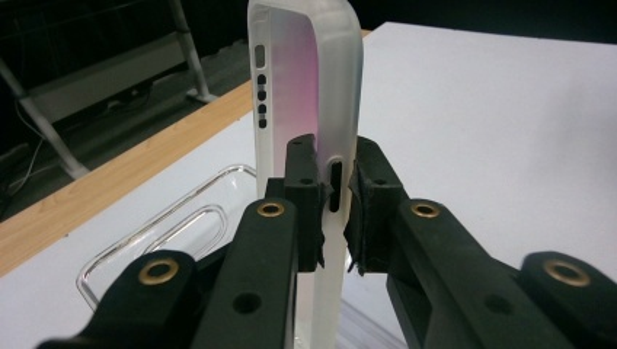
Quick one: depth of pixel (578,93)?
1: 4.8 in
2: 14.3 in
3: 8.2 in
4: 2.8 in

2

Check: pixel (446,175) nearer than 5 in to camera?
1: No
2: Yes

1

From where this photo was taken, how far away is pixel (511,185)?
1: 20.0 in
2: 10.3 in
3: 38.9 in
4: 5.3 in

2

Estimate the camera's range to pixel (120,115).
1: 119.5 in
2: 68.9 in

2

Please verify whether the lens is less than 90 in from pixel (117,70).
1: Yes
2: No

1

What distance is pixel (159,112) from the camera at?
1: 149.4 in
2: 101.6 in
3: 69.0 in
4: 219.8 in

3

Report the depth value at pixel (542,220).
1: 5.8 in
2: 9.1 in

2

